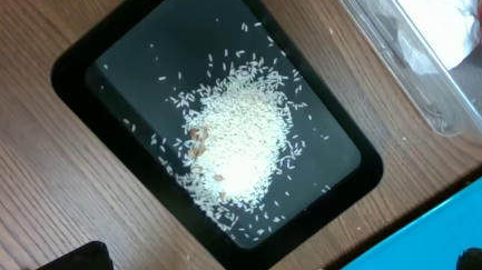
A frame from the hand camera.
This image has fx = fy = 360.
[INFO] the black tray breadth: 8 inches
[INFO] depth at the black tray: 13 inches
